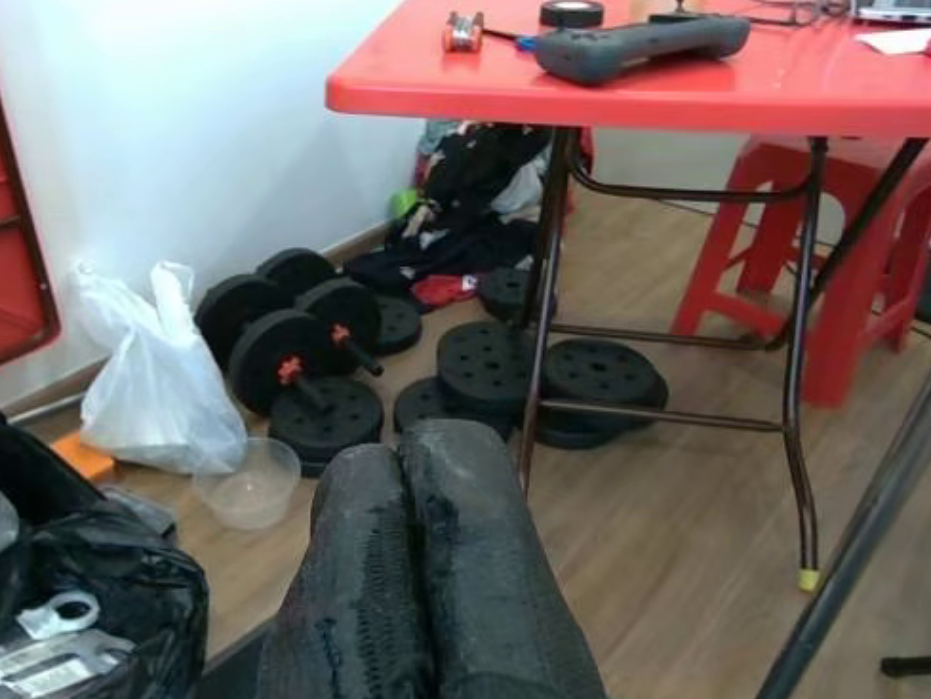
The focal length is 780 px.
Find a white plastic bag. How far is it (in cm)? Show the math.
Position in the image: (157, 406)
Edges: (154, 267), (164, 467)
Apparent span = sqrt((164 - 154)^2 + (467 - 267)^2) = 200 px
Physical span ≈ 33.4 cm
Distance = focal length * physical span / apparent span = 780 * 33.4 / 200 = 130.3 cm
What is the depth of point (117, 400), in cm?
128.1
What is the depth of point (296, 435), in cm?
129.3
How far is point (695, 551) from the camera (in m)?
1.147
